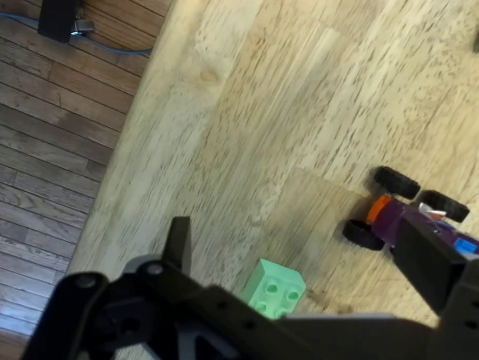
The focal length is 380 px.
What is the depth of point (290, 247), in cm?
26.9
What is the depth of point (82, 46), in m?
1.056
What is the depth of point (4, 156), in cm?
114.5
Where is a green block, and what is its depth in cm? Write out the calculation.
Pixel: (274, 288)
Opposite edges: (250, 276), (296, 303)
Apparent size = √((296 - 250)² + (303 - 276)²) = 53 px
Actual size ≈ 3.5 cm
Distance = focal length · actual size / apparent size = 380 · 3.5 / 53 = 25.1 cm
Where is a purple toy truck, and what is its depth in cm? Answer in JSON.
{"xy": [372, 232], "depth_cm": 24.4}
